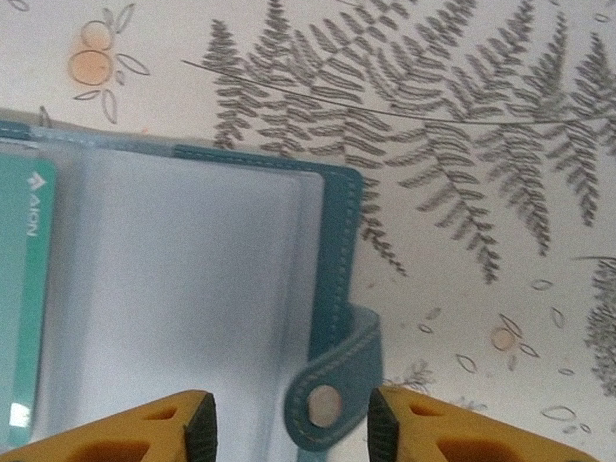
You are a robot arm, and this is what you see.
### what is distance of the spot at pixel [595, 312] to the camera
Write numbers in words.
One hundred fifty-four millimetres.

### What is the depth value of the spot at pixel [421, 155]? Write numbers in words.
One hundred forty-nine millimetres.

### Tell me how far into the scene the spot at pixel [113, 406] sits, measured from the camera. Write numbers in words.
One hundred thirty-five millimetres.

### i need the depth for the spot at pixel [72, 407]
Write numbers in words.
One hundred thirty-five millimetres.

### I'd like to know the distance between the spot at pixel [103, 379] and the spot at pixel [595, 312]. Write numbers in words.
One hundred fifty-eight millimetres.

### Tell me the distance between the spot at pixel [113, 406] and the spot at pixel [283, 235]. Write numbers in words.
Seventy-three millimetres.

